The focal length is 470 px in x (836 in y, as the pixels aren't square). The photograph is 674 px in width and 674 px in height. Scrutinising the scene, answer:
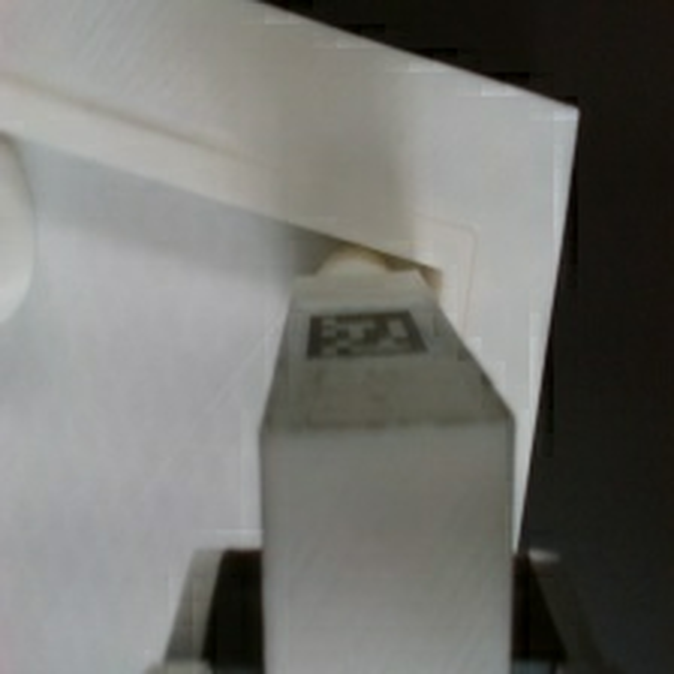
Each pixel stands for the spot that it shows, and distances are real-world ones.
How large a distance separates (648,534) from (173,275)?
0.522 ft

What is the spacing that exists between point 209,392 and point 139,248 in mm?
33

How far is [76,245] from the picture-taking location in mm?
148

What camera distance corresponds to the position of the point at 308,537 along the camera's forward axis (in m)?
0.06

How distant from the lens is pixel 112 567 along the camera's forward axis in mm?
160

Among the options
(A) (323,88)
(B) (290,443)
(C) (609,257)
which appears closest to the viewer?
(B) (290,443)

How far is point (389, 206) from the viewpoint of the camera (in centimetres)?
11.9

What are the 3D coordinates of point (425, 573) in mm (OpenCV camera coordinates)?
(11, 18, 62)

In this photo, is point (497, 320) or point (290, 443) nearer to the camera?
point (290, 443)

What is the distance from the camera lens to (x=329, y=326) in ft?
0.29

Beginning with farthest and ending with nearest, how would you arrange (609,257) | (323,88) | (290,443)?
(609,257) → (323,88) → (290,443)

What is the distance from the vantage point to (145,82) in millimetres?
116

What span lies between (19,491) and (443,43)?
0.16 metres

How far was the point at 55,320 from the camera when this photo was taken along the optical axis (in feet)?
0.49

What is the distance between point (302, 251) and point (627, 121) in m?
0.10

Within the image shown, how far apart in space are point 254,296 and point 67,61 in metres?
0.06

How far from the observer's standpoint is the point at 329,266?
0.429ft

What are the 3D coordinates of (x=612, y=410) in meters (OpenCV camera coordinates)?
(0.085, 0.014, 0.151)

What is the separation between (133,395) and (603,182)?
0.490ft

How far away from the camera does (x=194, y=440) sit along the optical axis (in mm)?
154

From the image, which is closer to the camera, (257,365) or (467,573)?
(467,573)

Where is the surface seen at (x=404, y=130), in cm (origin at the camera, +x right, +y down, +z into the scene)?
(1.5, -2.8, 11.7)

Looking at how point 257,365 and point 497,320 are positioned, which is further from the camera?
point 257,365
